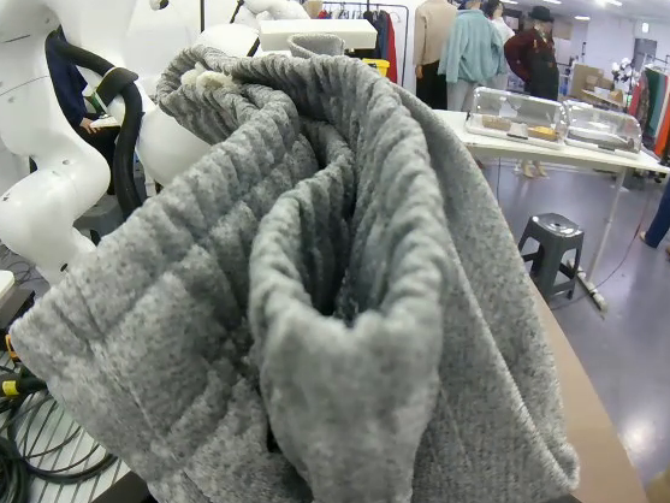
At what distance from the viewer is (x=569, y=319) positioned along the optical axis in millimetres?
2019

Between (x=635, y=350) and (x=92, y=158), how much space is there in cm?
234.6

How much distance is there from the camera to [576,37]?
4.654 meters

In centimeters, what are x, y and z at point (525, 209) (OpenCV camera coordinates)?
(145.7, -31.8, 310.9)

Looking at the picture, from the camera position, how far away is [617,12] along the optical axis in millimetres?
4240

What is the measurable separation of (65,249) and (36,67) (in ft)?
0.958

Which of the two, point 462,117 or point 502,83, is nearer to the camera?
point 462,117

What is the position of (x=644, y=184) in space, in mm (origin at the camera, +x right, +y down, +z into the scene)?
(3351, -721, 3836)

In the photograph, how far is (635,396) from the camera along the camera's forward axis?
1.544 m

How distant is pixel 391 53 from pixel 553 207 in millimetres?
1935

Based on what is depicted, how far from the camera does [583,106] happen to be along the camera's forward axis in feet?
5.574

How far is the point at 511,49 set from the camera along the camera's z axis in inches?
132.55

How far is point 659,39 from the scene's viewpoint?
13.960ft

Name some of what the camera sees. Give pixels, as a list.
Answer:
- pants (314, 313)

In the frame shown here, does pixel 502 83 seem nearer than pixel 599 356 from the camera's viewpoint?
No

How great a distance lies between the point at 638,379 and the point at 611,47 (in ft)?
16.220

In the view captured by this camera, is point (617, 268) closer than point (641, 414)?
No

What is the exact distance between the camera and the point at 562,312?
2.074 metres
